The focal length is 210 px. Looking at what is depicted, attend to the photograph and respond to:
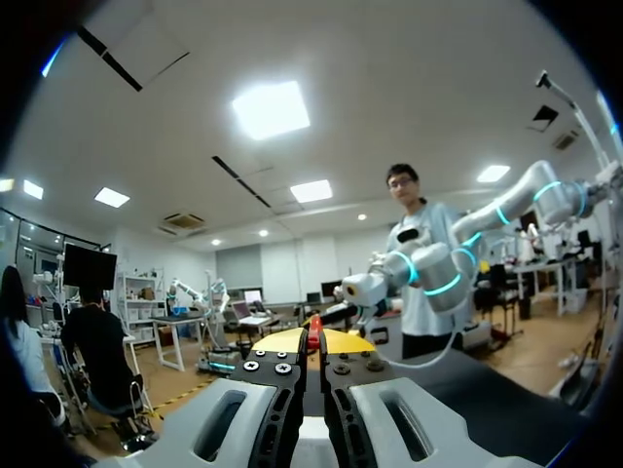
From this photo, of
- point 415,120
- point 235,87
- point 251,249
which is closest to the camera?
point 235,87

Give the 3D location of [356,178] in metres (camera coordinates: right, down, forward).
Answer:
(0.633, -0.966, 3.079)

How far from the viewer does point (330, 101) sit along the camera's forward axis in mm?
1568

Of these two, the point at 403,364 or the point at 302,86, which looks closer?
the point at 403,364

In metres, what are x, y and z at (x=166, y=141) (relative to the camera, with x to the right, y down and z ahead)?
(-1.557, -1.033, 1.548)

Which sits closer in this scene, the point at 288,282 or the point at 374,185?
the point at 374,185

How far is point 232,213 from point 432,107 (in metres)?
3.588

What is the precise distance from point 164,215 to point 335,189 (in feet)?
10.539

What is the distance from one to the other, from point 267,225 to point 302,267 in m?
1.514

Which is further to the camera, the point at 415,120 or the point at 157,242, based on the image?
the point at 157,242

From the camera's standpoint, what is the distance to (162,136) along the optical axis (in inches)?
57.25

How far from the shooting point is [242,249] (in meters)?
5.573

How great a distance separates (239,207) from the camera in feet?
11.339

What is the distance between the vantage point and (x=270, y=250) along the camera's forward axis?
545.0cm

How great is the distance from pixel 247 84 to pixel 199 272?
208.66 inches

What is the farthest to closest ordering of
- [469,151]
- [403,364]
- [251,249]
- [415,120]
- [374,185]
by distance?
[251,249], [374,185], [469,151], [415,120], [403,364]

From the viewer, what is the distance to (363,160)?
2.582 meters

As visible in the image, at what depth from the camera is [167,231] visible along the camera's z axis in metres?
3.748

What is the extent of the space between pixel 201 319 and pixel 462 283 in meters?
3.167

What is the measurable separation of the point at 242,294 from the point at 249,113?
5044 mm

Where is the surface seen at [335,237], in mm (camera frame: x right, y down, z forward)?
(491, -89, 5281)

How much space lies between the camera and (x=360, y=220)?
4.796 meters

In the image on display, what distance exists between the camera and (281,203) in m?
3.599
